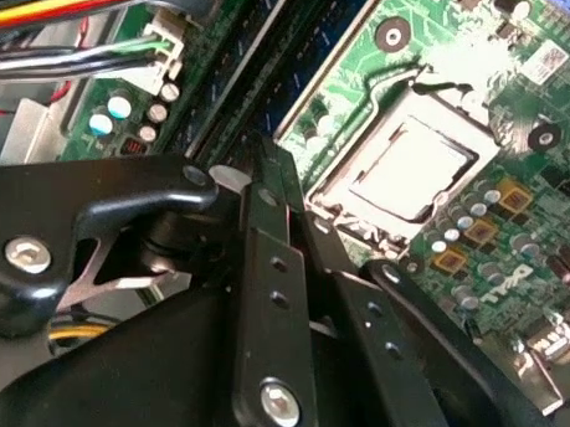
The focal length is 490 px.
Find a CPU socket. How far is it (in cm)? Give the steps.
Position in the image: (424, 153)
Edges: (349, 221), (460, 113)
Span in pixels = √((460 − 349)² + (221 − 113)²) = 155 px
Actual span ≈ 5.8 cm
Distance from the camera = focal length × actual span ÷ span in pixels = 490 × 5.8 ÷ 155 = 18.3 cm
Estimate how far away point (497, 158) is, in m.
0.187
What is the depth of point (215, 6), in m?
0.139
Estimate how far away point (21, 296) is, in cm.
6.8
